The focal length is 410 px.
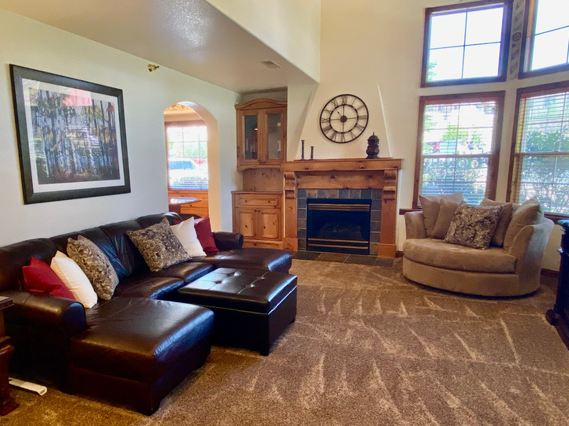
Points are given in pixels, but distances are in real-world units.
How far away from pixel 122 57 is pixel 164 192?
5.03ft

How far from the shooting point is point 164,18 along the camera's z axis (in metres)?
3.08

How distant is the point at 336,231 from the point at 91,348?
4.59 m

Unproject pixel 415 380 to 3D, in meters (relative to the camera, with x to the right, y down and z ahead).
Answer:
(0.82, 1.07, 2.65)

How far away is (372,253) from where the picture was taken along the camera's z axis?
6.17 m

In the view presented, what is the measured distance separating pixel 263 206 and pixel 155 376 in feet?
15.0

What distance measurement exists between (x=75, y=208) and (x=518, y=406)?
355 cm

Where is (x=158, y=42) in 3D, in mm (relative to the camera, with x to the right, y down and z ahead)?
(-1141, -1535, 3689)

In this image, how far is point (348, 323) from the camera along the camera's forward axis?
11.7 feet

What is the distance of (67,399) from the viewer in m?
2.25

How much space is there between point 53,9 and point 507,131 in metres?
5.16

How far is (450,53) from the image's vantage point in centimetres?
577

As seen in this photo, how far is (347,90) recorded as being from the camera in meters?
6.11

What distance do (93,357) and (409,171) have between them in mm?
4926

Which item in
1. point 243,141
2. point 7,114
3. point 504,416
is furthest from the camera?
point 243,141

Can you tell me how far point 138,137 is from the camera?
4317mm

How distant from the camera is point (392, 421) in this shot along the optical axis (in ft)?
7.23

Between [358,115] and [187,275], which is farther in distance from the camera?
[358,115]

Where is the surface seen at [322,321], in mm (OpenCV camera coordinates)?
(321, 948, 3569)

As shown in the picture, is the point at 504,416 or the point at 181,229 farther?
the point at 181,229

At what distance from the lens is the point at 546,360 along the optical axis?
2999 mm

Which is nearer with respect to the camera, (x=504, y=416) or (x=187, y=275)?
(x=504, y=416)

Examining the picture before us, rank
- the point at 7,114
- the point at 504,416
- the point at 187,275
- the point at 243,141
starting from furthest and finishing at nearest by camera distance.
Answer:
the point at 243,141, the point at 187,275, the point at 7,114, the point at 504,416
